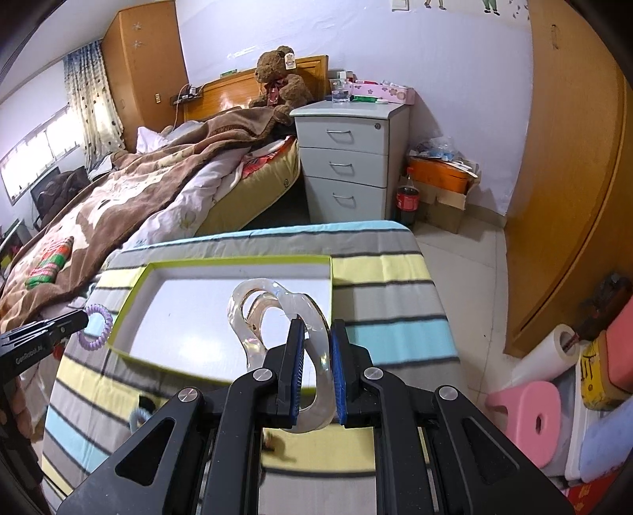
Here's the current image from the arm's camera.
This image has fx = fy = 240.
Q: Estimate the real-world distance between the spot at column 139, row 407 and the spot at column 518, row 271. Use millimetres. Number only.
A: 1134
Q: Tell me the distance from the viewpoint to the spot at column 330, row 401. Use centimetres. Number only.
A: 9.5
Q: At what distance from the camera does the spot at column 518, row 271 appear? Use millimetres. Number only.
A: 710
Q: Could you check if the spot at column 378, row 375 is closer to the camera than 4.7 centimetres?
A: no
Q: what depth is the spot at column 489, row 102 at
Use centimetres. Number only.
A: 73.9
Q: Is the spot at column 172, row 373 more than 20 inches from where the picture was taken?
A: no
